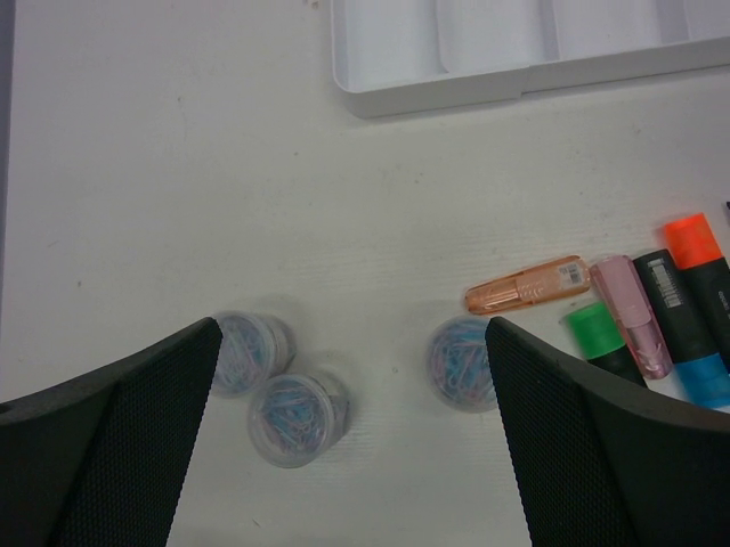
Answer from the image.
Could you estimate how far the orange highlighter is from the camera?

12.1 inches

Does the orange highlighter stretch wider than 2 inches?

Nope

Next: overall length of the orange highlighter.

3.4 inches

